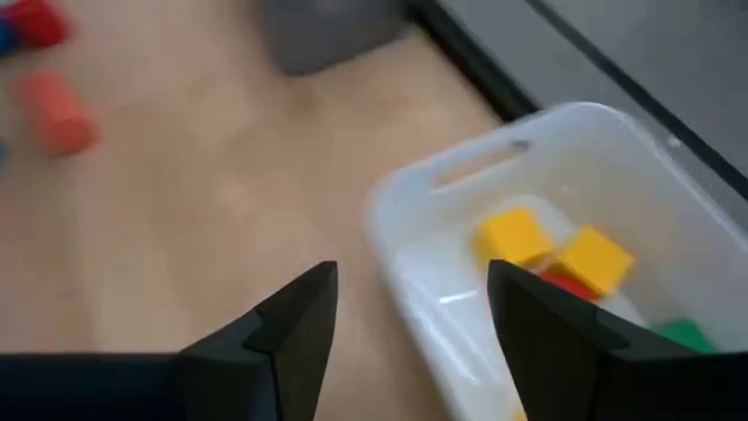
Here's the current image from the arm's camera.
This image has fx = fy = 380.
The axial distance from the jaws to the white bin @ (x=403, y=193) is 7.2 cm.
